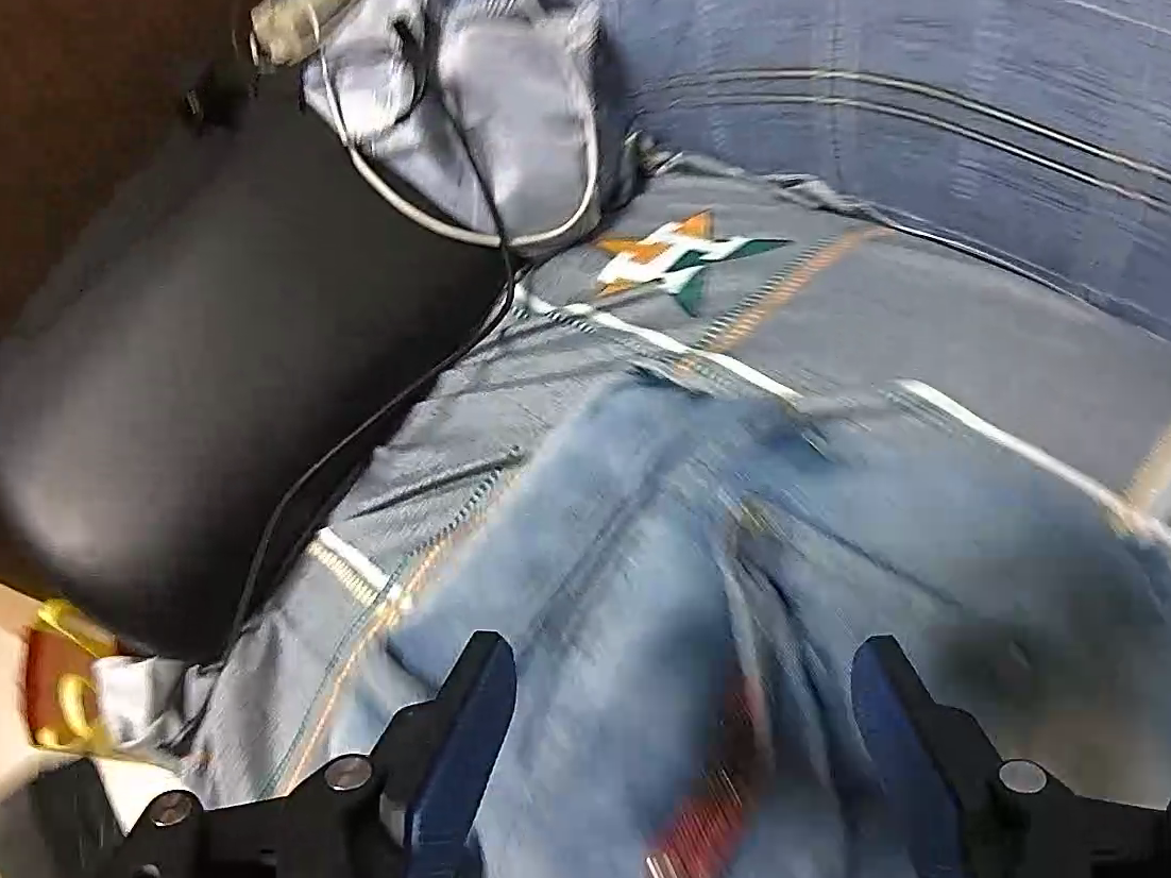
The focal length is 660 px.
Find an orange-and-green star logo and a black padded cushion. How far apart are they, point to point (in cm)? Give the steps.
Orange-and-green star logo: at (676, 251), depth ~ 35.9 cm
Black padded cushion: at (251, 308), depth ~ 28.9 cm
Difference in the image plane ~ 23.1 cm
Depth difference = 35.9 - 28.9 = 7.0 cm
Distance = sqrt(difference in the image plane**2 + depth difference**2) = sqrt(23.1**2 + 7.0**2) = 24.1 cm
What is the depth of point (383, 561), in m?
0.298
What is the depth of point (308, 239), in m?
0.302
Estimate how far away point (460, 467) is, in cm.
31.3
